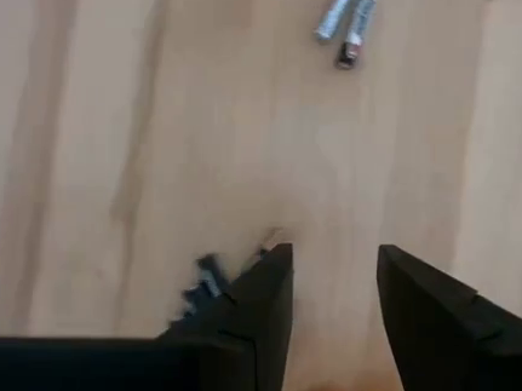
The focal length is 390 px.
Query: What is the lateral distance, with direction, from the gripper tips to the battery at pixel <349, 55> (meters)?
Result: Right 0.017 m.
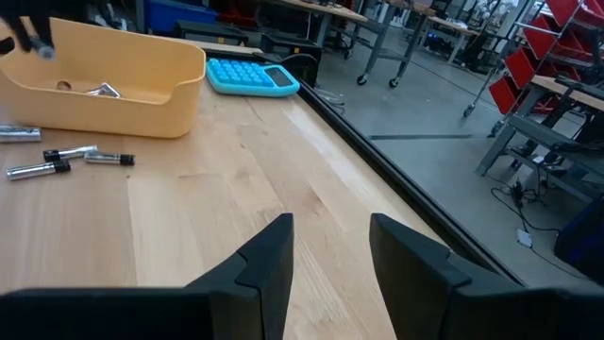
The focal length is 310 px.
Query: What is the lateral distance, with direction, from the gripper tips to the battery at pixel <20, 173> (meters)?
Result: Left 0.256 m.
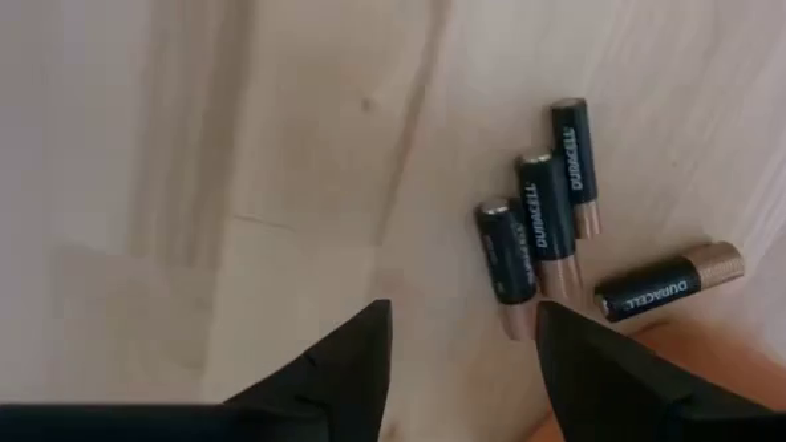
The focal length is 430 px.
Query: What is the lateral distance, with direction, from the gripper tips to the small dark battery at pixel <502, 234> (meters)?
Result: Right 0.013 m.
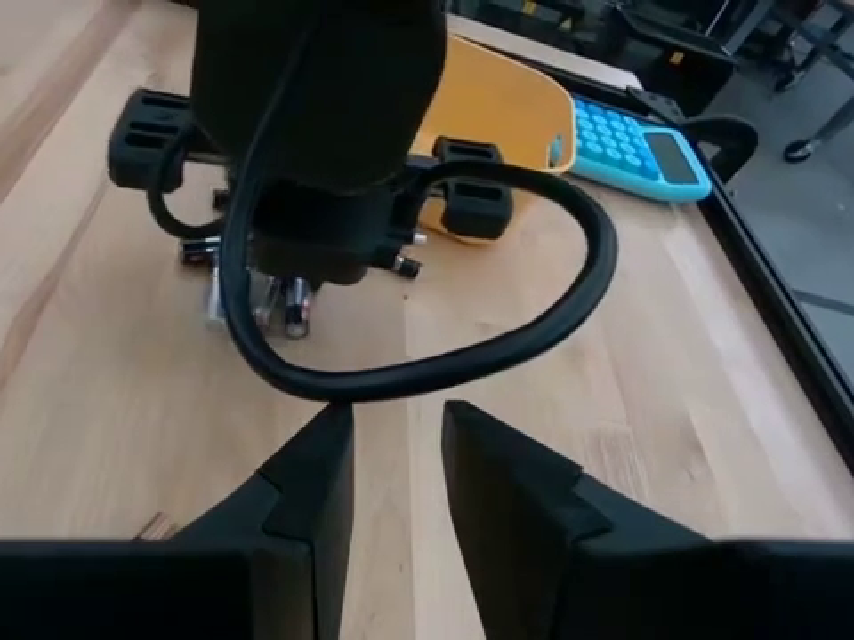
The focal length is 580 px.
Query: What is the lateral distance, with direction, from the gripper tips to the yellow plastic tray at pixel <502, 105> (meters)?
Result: Right 0.116 m.
